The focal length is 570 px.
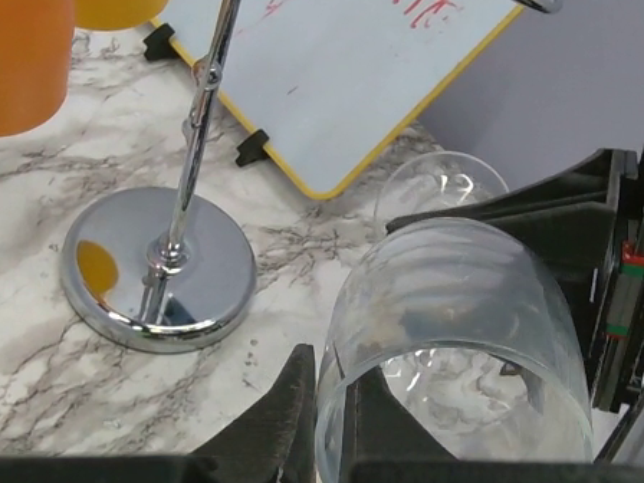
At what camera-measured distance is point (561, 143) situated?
641 mm

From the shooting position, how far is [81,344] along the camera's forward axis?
40.5 cm

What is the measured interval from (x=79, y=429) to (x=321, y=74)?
0.362 metres

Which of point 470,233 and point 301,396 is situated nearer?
point 301,396

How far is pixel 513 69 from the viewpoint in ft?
2.138

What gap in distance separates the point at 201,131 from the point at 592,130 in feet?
1.517

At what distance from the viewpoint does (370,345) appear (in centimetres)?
13.1

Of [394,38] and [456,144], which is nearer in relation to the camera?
[394,38]

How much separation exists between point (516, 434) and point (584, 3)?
0.558m

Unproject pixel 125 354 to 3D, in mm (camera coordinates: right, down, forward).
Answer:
(-141, 82, 412)

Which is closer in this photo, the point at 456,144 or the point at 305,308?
the point at 305,308

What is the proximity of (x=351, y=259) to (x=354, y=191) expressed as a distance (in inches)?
3.55

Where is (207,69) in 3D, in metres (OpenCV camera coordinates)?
(-0.062, -0.094, 0.323)

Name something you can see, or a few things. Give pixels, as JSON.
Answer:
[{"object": "bowl", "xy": [460, 345]}]

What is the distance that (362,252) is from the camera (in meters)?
0.556

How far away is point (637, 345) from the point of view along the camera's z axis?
7.35 inches

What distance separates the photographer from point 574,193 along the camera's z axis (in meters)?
0.228

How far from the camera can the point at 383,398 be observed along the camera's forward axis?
10.3 centimetres
